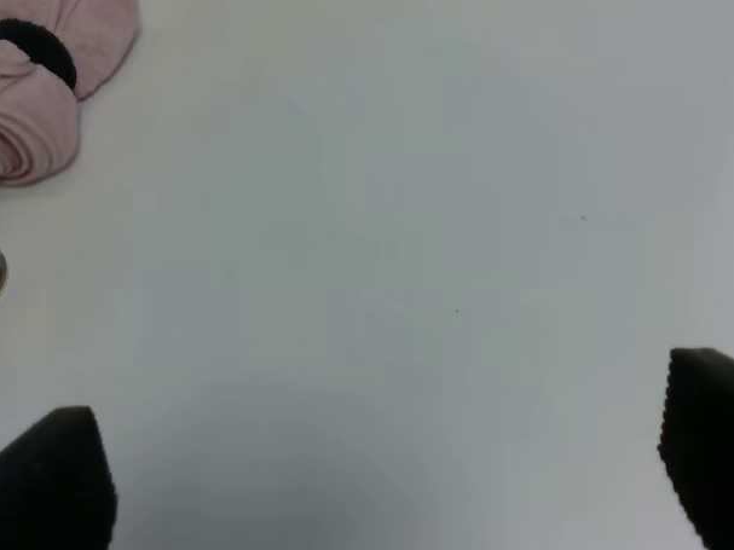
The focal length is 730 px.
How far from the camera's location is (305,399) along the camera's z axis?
1.282ft

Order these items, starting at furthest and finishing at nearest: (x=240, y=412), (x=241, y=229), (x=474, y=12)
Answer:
(x=474, y=12)
(x=241, y=229)
(x=240, y=412)

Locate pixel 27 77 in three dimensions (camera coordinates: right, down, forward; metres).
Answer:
(-0.208, -0.121, 0.455)

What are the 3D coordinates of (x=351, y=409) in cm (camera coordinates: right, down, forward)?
(-0.8, 7.0, 38.5)

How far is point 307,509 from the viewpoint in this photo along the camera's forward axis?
360 millimetres

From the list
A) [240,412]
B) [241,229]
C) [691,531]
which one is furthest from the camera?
[241,229]

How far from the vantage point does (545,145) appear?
1.526 ft

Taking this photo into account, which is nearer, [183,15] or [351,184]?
[351,184]

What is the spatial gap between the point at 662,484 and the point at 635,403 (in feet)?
0.133

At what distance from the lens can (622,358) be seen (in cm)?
38.4

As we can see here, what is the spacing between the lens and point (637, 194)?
1.438 feet

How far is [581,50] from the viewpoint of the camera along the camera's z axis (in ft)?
1.658

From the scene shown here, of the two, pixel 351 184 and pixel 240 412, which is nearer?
pixel 240 412

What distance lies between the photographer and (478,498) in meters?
0.354

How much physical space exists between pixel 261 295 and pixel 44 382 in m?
0.128

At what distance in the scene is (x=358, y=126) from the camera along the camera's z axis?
49.2cm

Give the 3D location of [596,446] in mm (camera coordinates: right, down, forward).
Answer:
(112, 83, 361)

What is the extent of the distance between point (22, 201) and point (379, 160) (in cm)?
23.4

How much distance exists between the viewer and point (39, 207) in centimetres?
48.0

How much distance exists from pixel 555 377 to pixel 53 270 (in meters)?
0.302

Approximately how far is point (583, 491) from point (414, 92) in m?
0.281

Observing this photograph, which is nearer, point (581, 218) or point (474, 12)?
point (581, 218)

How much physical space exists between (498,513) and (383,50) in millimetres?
329
